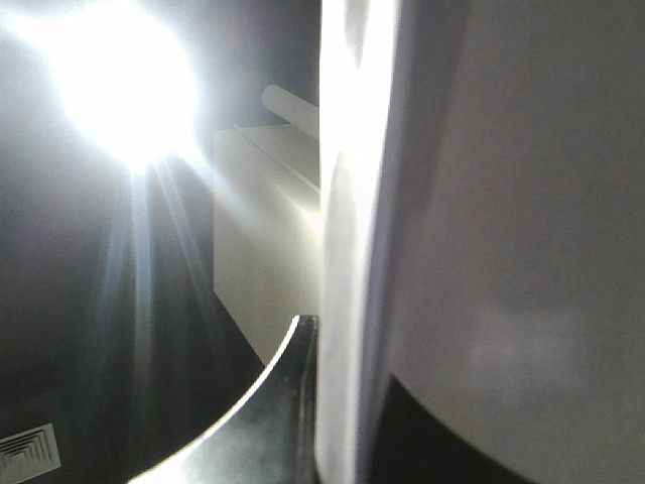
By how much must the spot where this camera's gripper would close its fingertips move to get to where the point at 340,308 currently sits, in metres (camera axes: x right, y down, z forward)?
(0.003, -0.014, -0.027)

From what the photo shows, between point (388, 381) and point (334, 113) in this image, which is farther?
point (334, 113)

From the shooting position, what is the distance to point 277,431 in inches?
2.78

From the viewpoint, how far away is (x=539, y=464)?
92 millimetres

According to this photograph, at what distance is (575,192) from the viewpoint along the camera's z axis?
0.301 feet

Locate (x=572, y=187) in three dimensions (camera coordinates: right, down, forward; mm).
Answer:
(45, -7, 92)

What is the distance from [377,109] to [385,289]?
3.5 cm

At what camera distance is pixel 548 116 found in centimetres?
9.4

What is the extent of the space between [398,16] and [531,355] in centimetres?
6.4

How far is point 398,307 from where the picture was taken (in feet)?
0.317

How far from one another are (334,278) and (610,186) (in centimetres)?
5.0

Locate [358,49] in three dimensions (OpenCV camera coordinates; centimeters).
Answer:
(0.7, -3.7, 10.6)

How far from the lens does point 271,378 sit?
8.7 centimetres

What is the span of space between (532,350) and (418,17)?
62 millimetres

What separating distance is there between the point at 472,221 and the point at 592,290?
0.023 meters

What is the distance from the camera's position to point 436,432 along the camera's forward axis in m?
0.072

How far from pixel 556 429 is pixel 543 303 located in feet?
0.077

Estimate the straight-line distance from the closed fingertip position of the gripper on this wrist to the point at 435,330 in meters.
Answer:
0.034

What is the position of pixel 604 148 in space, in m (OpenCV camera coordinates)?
(0.049, -0.013, 0.089)

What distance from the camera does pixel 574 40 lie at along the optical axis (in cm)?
8.7

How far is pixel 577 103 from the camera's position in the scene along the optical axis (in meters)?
0.094
